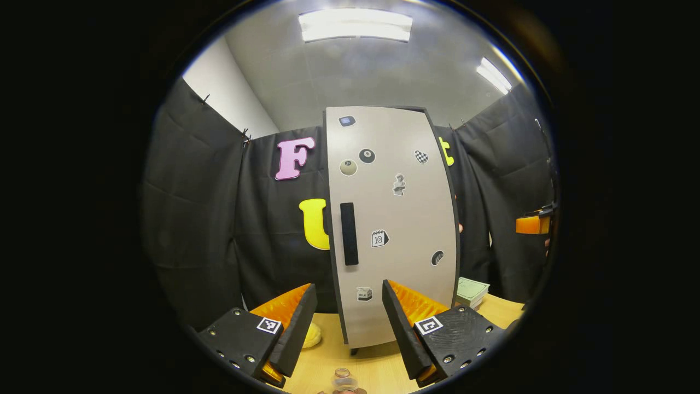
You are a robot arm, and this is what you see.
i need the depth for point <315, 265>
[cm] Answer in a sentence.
The distance from the camera to point <315, 265> is 89.3 cm.
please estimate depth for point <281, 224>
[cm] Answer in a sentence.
The range from the camera to point <281, 224> is 95.7 cm.
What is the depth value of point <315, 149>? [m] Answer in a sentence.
From the viewpoint of this photo, point <315, 149> is 1.087 m away.
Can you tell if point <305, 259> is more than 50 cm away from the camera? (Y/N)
Y
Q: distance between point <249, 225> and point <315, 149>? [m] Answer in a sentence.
In the real scene, point <249, 225> and point <315, 149> are separated by 0.708 m, point to point.
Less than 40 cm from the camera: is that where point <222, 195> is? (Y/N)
N
